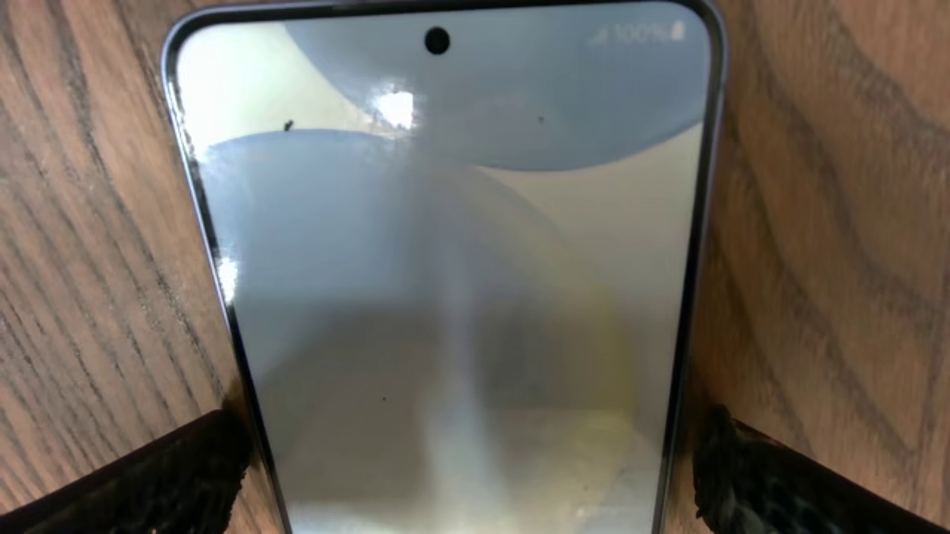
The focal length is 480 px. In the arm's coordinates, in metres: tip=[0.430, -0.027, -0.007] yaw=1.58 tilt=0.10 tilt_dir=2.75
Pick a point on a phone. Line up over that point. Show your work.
Phone: pixel (447, 153)
Going straight down, the gripper lands at: (471, 438)
Offset right in the picture ~ -0.003 m
Offset up in the picture ~ 0.056 m
Picture right, in the arm's axes = (cos(yaw), sin(yaw)) = (cos(1.58), sin(1.58)) = (-0.009, 1.000)
Picture up, in the arm's axes = (-sin(yaw), cos(yaw)) = (-1.000, -0.009)
Move = offset right * picture right + offset up * picture up = -0.003 * (-0.009, 1.000) + 0.056 * (-1.000, -0.009) = (-0.056, -0.004) m
New position = tip + move = (0.430, -0.027) + (-0.056, -0.004) = (0.374, -0.031) m
Length of the move = sqrt((-0.056)**2 + (-0.004)**2) = 0.056 m
Lined up before the move (within 0.02 m)? 0.056 >= 0.02, so no
